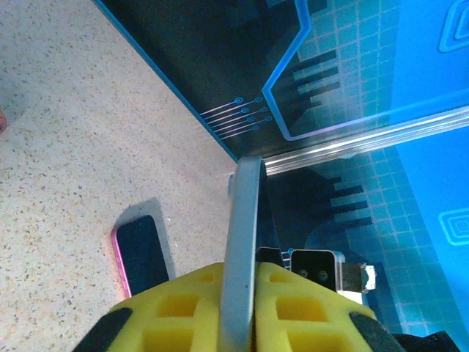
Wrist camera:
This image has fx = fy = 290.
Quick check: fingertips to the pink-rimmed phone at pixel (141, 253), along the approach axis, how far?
About 7.2in.
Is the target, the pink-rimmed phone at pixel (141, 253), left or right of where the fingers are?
left
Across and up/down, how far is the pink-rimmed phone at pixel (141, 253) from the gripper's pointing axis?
Left 4.4in, down 6.2in.
